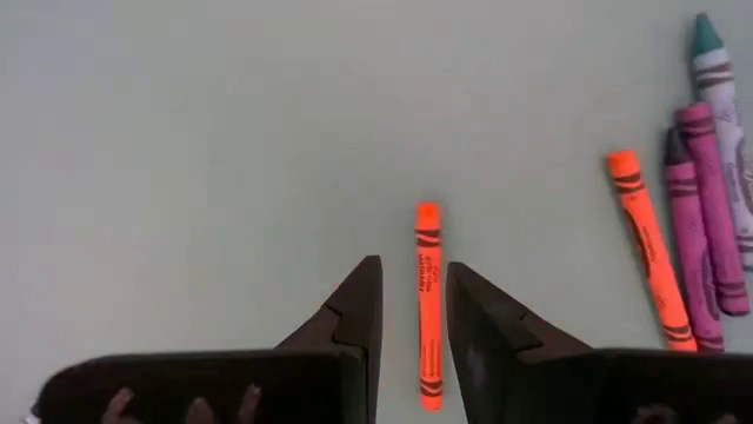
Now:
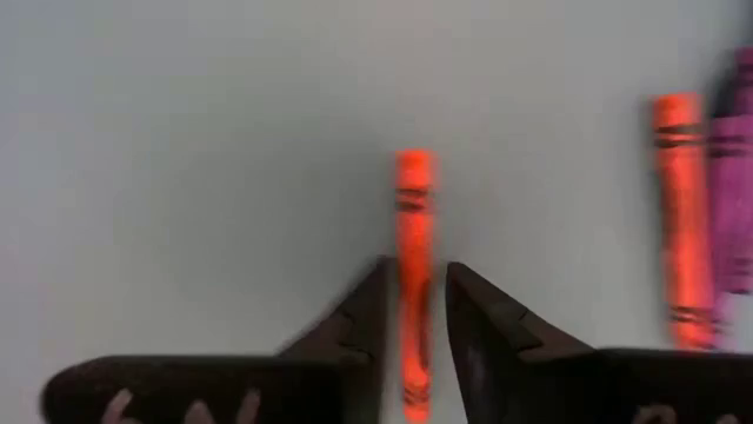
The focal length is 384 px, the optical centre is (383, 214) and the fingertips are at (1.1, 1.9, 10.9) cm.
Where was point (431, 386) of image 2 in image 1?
[442, 384]
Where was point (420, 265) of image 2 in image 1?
[436, 290]
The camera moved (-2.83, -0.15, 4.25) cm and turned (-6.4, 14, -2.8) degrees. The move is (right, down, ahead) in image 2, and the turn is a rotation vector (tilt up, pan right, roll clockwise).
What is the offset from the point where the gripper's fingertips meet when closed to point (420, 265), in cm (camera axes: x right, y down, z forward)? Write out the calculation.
In image 1: (436, 290)
Lens distortion: small
Without the rotation = (436, 290) rotated by (6.4, -14, 2.8) degrees = (339, 246)
Disparity in x = 339 − 420 = -81 px
Pixels from centre = 339 − 383 = -44 px
Depth = (focal length × move right − pixels from centre × move ahead) / disparity = (384 × (-2.83) − (-44) × 4.25) / (-81) = (-1086.72 − (-187)) / (-81) = -899.72 / (-81) = 11.1 cm
Right of the camera = (x − centre x) × depth / focal length = (420 − 383) × 11.1 / 384 = 1.1 cm
Down from the camera = (y − centre y) × depth / focal length = (265 − 214) × 11.1 / 384 = 1.5 cm
Offset = (right, down, depth) − fingertips = (1.1, 1.5, 11.1) − (1.1, 1.9, 10.9) = (0.0, -0.4, 0.2) cm
Would the fingertips close on that exact spot? yes
